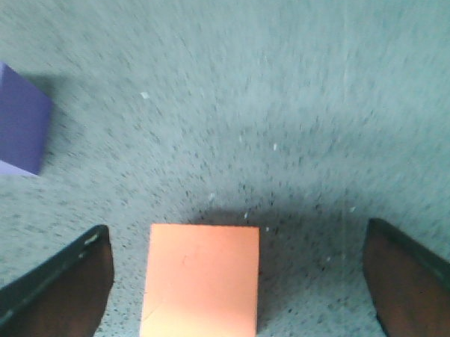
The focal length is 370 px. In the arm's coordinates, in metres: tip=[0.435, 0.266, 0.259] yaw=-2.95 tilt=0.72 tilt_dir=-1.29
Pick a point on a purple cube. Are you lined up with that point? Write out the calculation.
Purple cube: at (21, 128)
Going straight down, the gripper lands at: (258, 264)
Offset right in the picture ≈ -0.156 m
Offset up in the picture ≈ 0.092 m
Picture right, in the arm's axes = (cos(yaw), sin(yaw)) = (cos(-2.95), sin(-2.95)) = (-0.982, -0.190)
Picture up, in the arm's axes = (-sin(yaw), cos(yaw)) = (0.190, -0.982)
Move = offset right × picture right + offset up × picture up = -0.156 × (-0.982, -0.190) + 0.092 × (0.190, -0.982) = (0.171, -0.061) m
New position = tip + move = (0.435, 0.266) + (0.171, -0.061) = (0.606, 0.205) m
Distance to move = √(0.171² + (-0.061)²) = 0.182 m
Lined up (within 0.02 m)? 0.182 ≥ 0.02, so no
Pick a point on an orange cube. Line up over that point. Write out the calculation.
Orange cube: at (202, 278)
Going straight down, the gripper lands at: (258, 264)
Offset right in the picture ≈ -0.029 m
Offset up in the picture ≈ -0.006 m
Picture right, in the arm's axes = (cos(yaw), sin(yaw)) = (cos(-2.95), sin(-2.95)) = (-0.982, -0.190)
Picture up, in the arm's axes = (-sin(yaw), cos(yaw)) = (0.190, -0.982)
Move = offset right × picture right + offset up × picture up = -0.029 × (-0.982, -0.190) + (-0.006) × (0.190, -0.982) = (0.027, 0.011) m
New position = tip + move = (0.435, 0.266) + (0.027, 0.011) = (0.462, 0.277) m
Distance to move = √(0.027² + 0.011²) = 0.029 m
Lined up before moving (within 0.02 m)? 0.029 ≥ 0.02, so no
